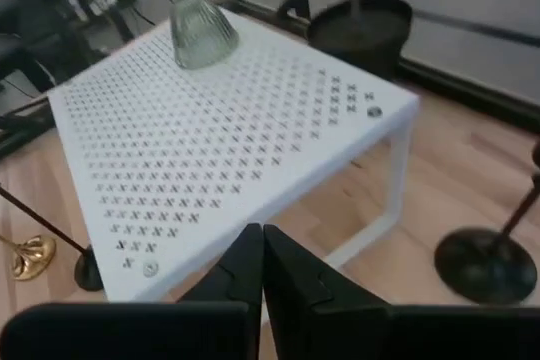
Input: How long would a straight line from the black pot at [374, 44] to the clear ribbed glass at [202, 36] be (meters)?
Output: 0.195 meters.
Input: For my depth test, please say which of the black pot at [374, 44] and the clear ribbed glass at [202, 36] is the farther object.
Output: The black pot.
